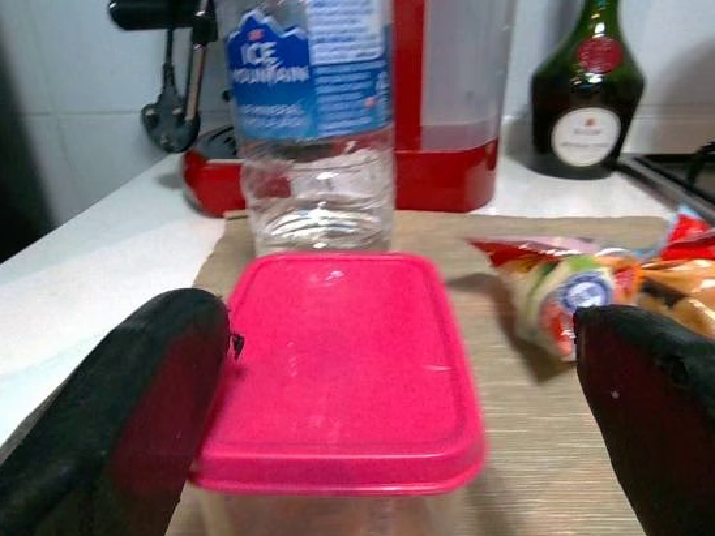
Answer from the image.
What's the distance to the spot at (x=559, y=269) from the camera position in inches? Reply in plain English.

Somewhere near 8.7 in.

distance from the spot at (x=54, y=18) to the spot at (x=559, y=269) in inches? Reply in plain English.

About 23.0 in.

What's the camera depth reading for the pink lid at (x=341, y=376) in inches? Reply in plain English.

4.7 in from the camera.

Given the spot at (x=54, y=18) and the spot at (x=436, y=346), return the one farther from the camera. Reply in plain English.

The spot at (x=54, y=18) is the farther one.

